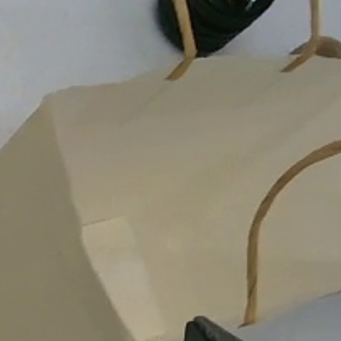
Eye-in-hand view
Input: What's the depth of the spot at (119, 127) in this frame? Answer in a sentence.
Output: From the lens, the spot at (119, 127) is about 0.278 m away.
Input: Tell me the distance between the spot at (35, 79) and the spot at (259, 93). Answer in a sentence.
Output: Between the spot at (35, 79) and the spot at (259, 93), the distance is 0.302 m.
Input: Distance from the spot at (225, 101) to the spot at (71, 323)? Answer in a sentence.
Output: The 3D distance between the spot at (71, 323) and the spot at (225, 101) comes to 0.127 m.
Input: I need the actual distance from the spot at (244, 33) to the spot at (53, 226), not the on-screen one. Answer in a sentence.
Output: The direct distance between the spot at (244, 33) and the spot at (53, 226) works out to 0.542 m.
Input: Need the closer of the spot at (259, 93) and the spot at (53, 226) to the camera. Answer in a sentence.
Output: In the comparison between the spot at (259, 93) and the spot at (53, 226), the closer to the camera is the spot at (53, 226).
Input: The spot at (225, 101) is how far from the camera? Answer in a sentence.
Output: Seen from the camera, the spot at (225, 101) lies at a depth of 0.319 m.
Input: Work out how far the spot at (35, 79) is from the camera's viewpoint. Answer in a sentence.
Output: The distance from the camera to the spot at (35, 79) is 0.583 m.
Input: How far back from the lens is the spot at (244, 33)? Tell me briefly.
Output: The spot at (244, 33) sits 0.762 m from the camera.
